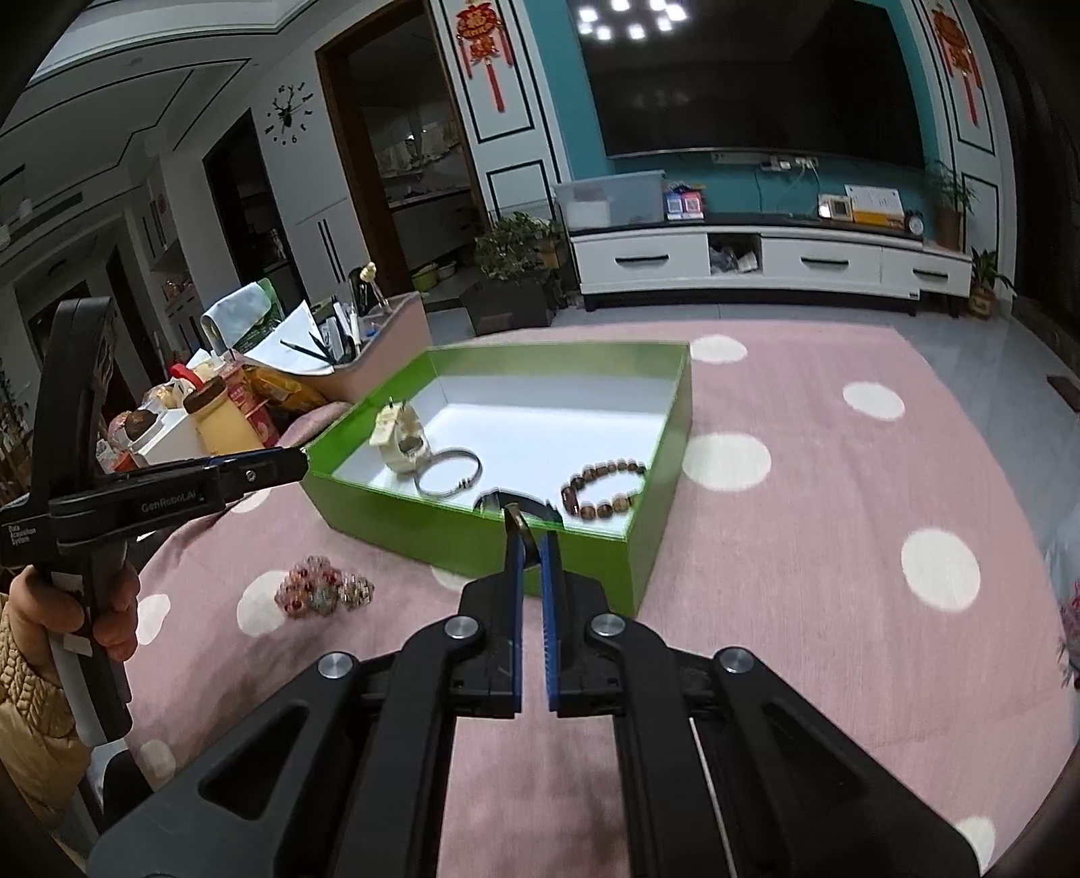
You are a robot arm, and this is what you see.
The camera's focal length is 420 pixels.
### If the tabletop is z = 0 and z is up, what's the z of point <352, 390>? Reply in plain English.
Point <352, 390> is 2.5 cm above the tabletop.

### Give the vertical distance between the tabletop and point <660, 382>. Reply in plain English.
Point <660, 382> is 3.5 cm above the tabletop.

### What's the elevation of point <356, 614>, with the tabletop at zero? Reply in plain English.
Point <356, 614> is 0.0 cm above the tabletop.

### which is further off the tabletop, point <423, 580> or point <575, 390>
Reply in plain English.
The one that's higher is point <575, 390>.

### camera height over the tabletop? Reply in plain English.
The camera is 21.4 cm above the tabletop.

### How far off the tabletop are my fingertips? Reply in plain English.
The tool tip's height over the tabletop is 11.1 cm.

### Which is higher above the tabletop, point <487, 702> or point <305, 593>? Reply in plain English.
The one that's higher is point <487, 702>.

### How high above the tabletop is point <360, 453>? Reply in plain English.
Point <360, 453> is 3.1 cm above the tabletop.

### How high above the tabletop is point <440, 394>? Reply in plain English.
Measured up from the tabletop, point <440, 394> is at 1.5 cm.

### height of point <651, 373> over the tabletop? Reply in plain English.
Point <651, 373> is 4.3 cm above the tabletop.

